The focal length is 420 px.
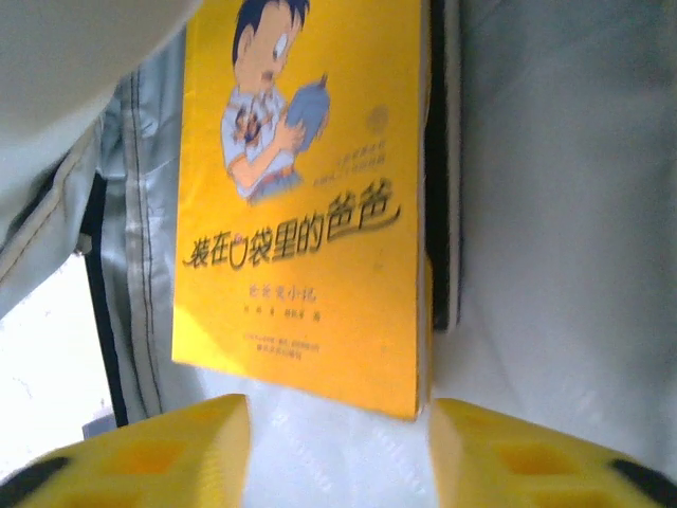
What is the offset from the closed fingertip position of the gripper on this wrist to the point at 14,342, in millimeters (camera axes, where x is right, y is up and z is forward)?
(-341, -53, 340)

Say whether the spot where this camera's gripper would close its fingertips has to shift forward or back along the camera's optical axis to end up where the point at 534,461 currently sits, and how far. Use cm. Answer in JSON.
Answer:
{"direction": "back", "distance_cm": 2.2}

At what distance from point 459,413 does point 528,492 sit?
0.080 feet

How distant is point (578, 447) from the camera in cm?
6.8

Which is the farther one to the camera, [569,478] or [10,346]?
[10,346]

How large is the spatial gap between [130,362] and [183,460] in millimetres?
219

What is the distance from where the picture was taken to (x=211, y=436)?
0.233 feet

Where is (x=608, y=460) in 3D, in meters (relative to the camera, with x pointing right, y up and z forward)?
(0.042, -0.031, 0.064)

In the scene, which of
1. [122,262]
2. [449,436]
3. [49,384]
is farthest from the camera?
[49,384]

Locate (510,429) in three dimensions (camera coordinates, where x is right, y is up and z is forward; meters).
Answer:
(0.031, -0.031, 0.074)

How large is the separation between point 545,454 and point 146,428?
70 mm

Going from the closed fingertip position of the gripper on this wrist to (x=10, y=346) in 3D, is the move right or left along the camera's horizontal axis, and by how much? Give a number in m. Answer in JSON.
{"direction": "left", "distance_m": 0.349}

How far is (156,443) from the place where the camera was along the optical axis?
71 mm

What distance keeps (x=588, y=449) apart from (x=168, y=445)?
0.230 ft

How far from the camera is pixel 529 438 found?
7.1cm

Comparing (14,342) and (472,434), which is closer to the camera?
(472,434)

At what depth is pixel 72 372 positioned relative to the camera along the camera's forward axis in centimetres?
37.0

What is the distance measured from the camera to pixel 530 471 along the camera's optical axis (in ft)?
0.234

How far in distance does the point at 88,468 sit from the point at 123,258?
0.742ft

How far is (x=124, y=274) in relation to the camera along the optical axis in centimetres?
26.1

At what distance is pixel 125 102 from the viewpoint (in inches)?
10.71

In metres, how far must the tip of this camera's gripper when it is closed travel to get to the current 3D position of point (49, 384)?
0.414

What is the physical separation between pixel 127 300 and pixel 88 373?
0.484ft

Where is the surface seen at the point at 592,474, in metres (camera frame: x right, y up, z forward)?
(0.037, -0.032, 0.060)

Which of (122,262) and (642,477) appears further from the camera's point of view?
(122,262)

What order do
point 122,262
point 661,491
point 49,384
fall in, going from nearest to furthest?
point 661,491 → point 122,262 → point 49,384

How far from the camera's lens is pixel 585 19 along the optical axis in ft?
0.362
